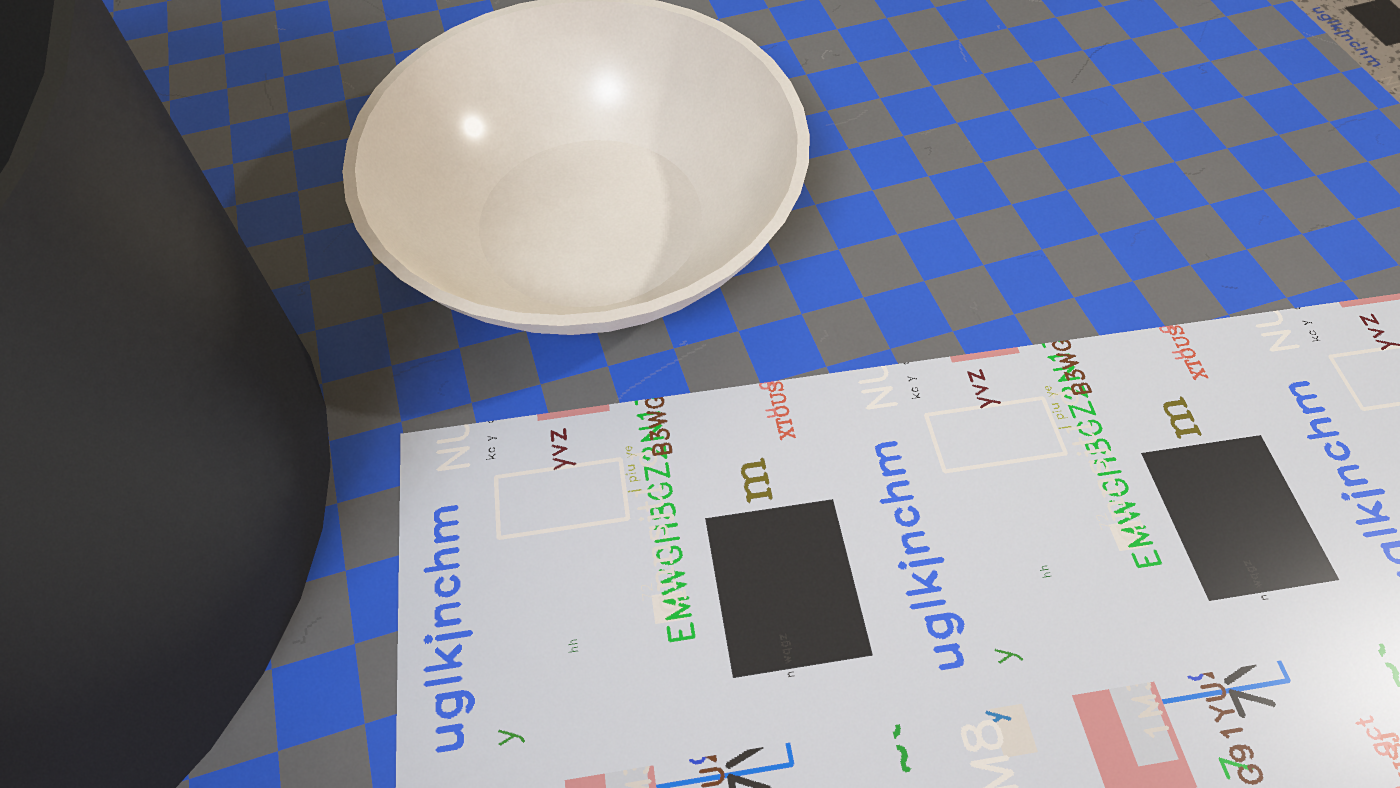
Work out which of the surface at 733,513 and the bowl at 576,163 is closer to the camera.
the surface at 733,513
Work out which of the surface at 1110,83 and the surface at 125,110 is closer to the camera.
the surface at 125,110
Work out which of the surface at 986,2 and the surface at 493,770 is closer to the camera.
the surface at 493,770
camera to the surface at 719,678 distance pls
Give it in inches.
7.9 inches
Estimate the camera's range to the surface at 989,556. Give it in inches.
8.4 inches
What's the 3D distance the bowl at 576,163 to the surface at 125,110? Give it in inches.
5.5 inches
